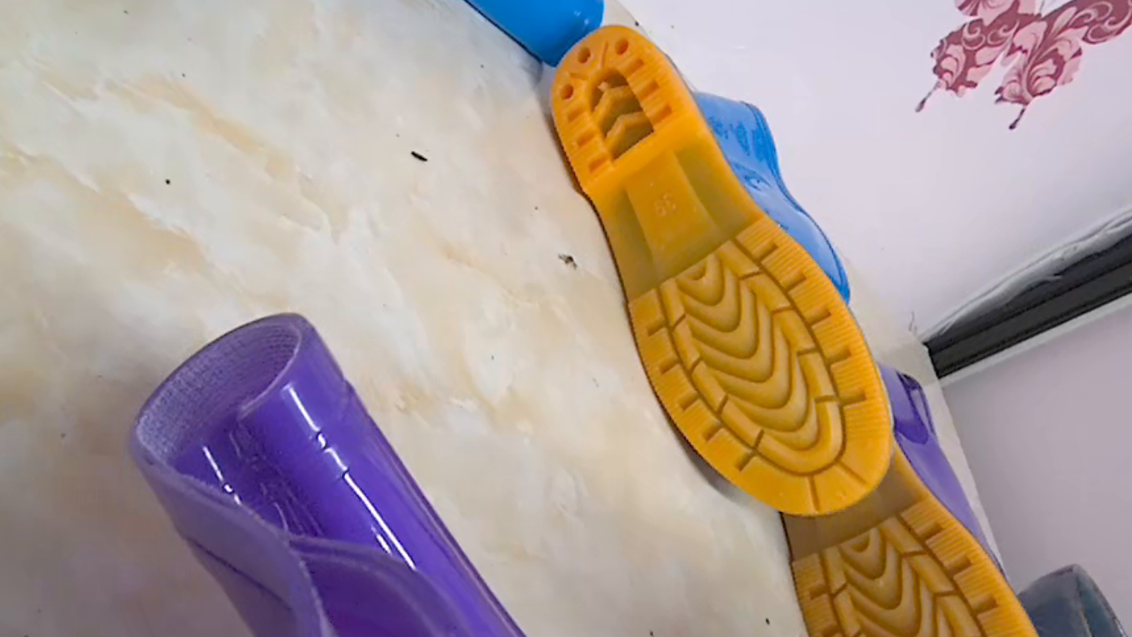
### camera to the orange sole seen at x=749, y=337 distance pls
Tell me briefly.
15.1 inches from the camera.

### Along its longest axis, how long is the orange sole seen at x=749, y=337? Tell me briefly.
9.2 inches end to end.

